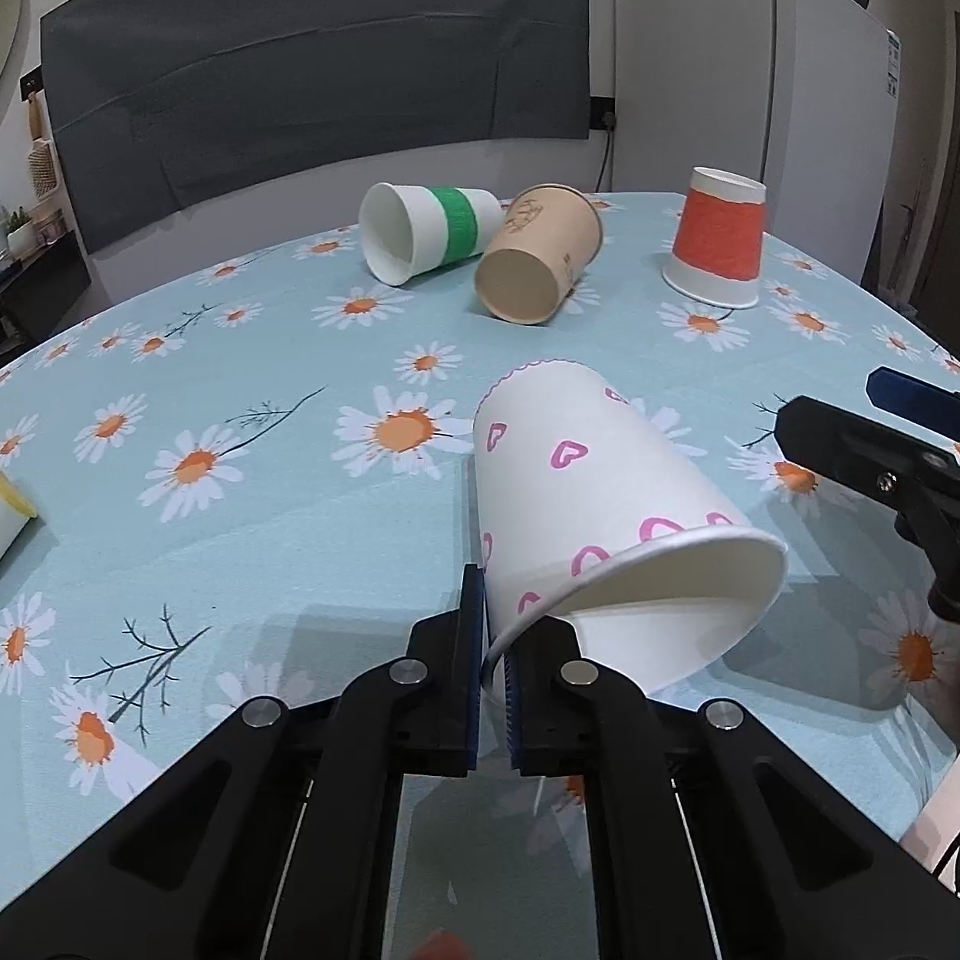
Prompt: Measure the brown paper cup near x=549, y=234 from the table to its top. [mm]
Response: 64

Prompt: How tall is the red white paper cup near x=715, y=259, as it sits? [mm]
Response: 88

